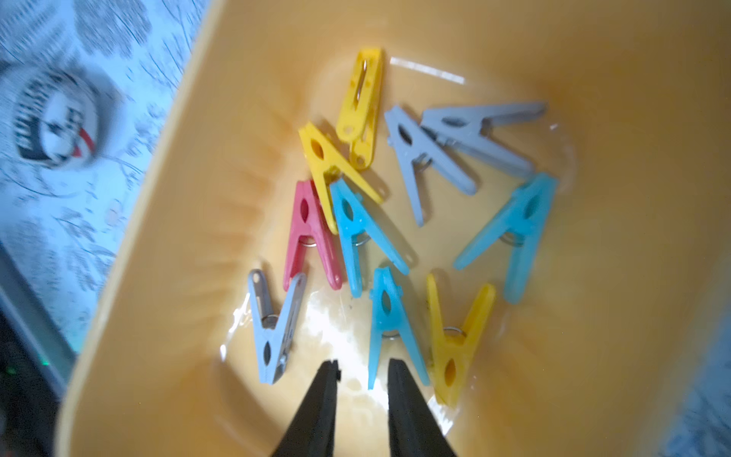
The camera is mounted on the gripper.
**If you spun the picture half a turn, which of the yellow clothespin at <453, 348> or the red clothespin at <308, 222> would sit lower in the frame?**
the red clothespin

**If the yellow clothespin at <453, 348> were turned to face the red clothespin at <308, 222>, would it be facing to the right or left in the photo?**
left

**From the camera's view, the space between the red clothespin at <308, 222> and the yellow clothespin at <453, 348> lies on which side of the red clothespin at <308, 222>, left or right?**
right

